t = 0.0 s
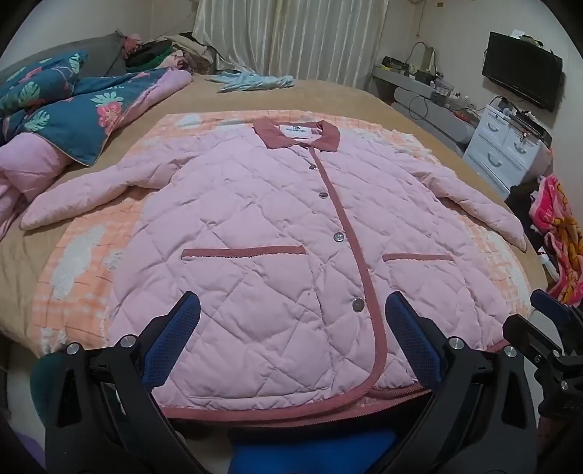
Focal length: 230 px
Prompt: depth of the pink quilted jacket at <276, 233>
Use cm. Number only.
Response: 28.5

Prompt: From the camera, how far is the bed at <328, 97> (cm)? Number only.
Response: 104.7

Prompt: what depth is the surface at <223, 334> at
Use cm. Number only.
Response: 19.5

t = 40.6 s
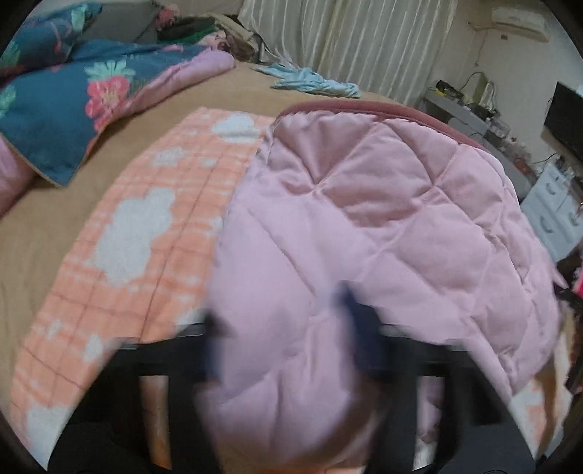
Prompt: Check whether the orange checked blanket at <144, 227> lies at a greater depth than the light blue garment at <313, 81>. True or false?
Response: false

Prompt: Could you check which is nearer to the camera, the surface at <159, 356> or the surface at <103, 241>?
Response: surface at <159, 356>

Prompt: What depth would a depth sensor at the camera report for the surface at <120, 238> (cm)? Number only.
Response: 19.8

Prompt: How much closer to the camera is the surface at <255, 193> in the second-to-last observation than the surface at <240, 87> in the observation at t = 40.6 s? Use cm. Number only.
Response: 32.7

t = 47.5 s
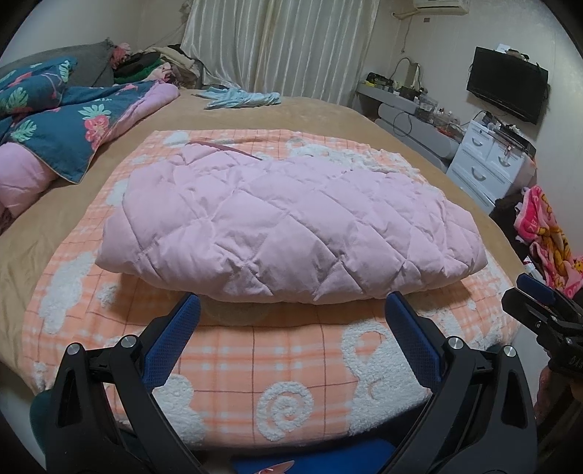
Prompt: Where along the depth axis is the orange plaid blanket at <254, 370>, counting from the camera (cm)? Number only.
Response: 21.2

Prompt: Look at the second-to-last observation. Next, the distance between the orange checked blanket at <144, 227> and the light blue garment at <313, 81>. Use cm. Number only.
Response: 92.7

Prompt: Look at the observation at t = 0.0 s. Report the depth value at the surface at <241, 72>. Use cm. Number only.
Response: 198.3

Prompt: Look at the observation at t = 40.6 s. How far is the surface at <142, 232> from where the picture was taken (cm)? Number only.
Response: 20.9

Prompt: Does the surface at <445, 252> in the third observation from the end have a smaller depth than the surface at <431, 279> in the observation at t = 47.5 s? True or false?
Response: false

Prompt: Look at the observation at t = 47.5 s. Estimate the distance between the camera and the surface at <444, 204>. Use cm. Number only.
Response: 36.4

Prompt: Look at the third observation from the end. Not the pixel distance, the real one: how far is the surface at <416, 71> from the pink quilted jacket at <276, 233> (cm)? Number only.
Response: 287.8

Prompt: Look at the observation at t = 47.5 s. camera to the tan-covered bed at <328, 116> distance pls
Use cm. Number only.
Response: 117.1

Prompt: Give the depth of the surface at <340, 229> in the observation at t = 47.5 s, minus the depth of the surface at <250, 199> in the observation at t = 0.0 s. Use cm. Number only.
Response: -8.3

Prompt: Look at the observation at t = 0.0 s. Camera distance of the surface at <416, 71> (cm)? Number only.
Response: 182.1

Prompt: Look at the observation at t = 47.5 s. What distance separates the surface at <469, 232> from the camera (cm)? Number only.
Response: 30.2

